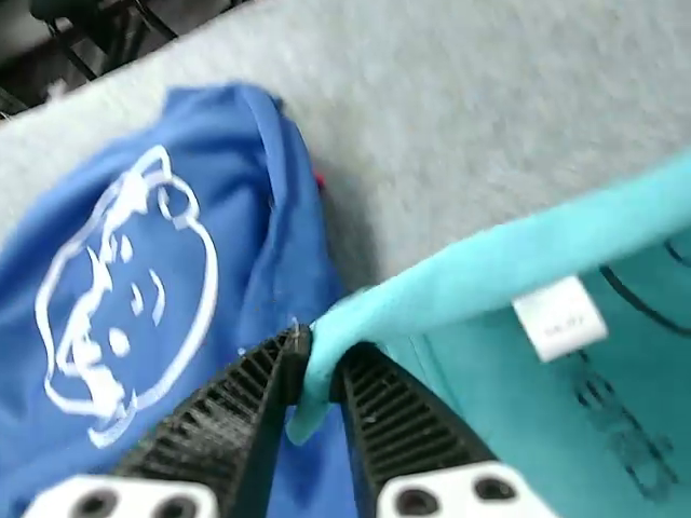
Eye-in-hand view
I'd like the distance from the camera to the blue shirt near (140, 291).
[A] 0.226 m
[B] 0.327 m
[A] 0.226 m

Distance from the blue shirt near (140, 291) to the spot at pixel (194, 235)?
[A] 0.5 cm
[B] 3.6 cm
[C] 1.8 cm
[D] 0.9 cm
[B] 3.6 cm

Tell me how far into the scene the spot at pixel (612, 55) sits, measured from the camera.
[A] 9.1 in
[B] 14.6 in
[A] 9.1 in

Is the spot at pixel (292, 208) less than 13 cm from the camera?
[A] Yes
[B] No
[B] No

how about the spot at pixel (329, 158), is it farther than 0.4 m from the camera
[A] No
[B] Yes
[A] No

